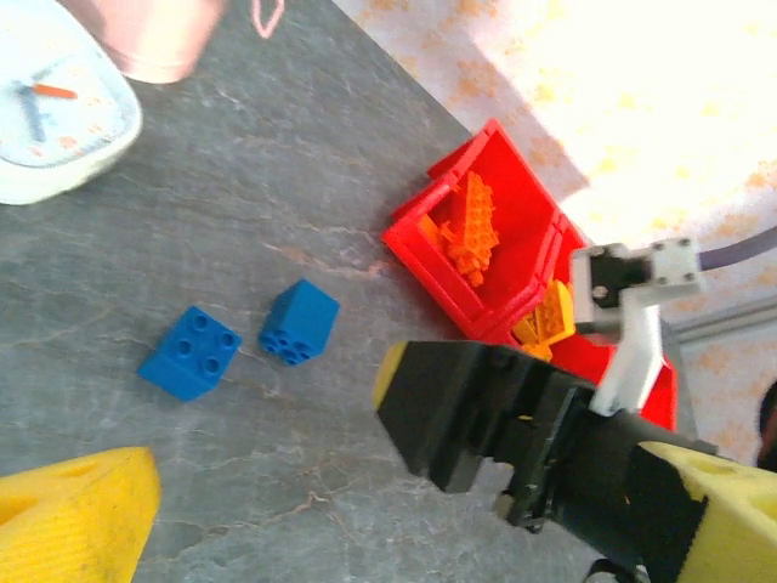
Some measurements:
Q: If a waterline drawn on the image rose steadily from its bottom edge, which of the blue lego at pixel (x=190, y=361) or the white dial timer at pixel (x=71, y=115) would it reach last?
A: The white dial timer
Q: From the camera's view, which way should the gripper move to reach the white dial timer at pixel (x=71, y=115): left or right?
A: Left
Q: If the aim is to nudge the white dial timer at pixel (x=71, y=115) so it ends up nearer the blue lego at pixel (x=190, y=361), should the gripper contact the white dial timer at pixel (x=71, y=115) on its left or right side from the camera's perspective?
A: Left
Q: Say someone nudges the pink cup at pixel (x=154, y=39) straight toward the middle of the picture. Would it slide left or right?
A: Right
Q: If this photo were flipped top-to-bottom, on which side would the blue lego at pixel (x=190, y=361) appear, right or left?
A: Left
